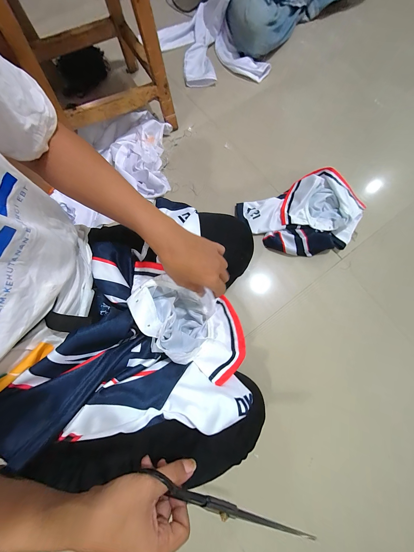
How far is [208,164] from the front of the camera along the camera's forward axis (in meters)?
0.652

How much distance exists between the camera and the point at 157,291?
382 millimetres

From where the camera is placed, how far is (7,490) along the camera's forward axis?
24.9 cm

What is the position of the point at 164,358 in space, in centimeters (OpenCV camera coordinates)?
(-7.2, 13.9, 36.2)

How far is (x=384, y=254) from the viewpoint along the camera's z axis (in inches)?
23.13

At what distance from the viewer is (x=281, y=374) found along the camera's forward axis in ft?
1.668

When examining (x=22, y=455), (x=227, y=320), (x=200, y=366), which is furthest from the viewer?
(x=227, y=320)

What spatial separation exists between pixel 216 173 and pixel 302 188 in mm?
252

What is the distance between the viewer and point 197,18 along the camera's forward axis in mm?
776

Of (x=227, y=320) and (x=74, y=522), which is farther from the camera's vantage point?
(x=227, y=320)

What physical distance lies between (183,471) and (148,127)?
31.59 inches

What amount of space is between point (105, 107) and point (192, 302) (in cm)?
53.9

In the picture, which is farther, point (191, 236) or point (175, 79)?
point (175, 79)

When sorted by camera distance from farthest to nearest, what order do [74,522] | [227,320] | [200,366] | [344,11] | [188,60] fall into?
[344,11], [188,60], [227,320], [200,366], [74,522]

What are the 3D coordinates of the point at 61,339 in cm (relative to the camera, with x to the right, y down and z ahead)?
(-20.9, 9.0, 30.8)

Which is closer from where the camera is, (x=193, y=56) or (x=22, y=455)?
(x=22, y=455)

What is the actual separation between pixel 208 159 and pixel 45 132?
467mm

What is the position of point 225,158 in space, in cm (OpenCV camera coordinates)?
(5.8, -36.3, 66.5)

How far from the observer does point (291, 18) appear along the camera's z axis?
773 millimetres

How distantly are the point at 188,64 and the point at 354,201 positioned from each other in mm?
748

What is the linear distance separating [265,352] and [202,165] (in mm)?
559

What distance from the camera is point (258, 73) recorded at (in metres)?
0.741

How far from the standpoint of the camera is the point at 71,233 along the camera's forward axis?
35.1 cm
